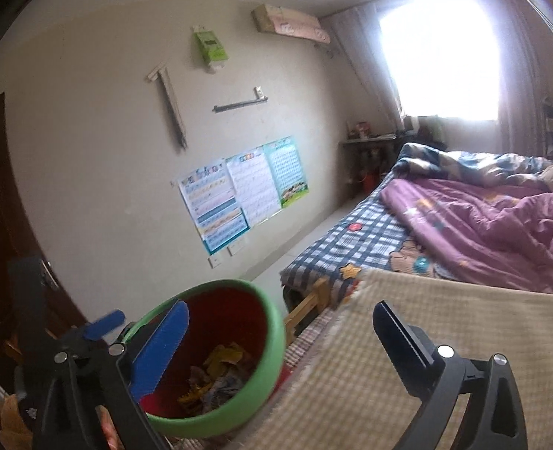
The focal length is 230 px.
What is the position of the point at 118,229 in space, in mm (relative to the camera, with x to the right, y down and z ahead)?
(-942, 12, 1136)

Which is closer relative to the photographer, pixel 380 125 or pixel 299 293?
pixel 299 293

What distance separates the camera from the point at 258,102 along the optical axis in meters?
1.75

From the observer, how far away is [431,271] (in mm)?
720

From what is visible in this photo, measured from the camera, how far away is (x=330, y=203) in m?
2.54

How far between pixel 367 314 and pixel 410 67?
9.335 feet

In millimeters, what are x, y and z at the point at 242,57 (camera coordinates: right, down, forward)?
(-295, -1434, 1565)

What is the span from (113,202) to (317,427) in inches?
55.81

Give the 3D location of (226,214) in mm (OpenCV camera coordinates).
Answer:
(-367, -76, 1661)

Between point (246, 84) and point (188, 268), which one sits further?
point (246, 84)

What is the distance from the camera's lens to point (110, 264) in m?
1.10

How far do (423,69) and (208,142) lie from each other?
2.44m

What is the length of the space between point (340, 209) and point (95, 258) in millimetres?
2424

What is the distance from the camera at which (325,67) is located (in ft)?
7.64

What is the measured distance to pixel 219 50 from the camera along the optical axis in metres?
1.34

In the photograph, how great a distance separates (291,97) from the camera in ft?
6.56

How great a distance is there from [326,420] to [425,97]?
9.583 feet

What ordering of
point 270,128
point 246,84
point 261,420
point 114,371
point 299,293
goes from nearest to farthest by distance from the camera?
1. point 114,371
2. point 261,420
3. point 299,293
4. point 246,84
5. point 270,128

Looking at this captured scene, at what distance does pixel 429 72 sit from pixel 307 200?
211.6cm

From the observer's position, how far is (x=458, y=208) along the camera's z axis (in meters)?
0.89

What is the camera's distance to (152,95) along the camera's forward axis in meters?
1.16

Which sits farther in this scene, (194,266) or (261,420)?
(194,266)

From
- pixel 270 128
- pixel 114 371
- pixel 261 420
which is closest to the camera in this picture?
pixel 114 371
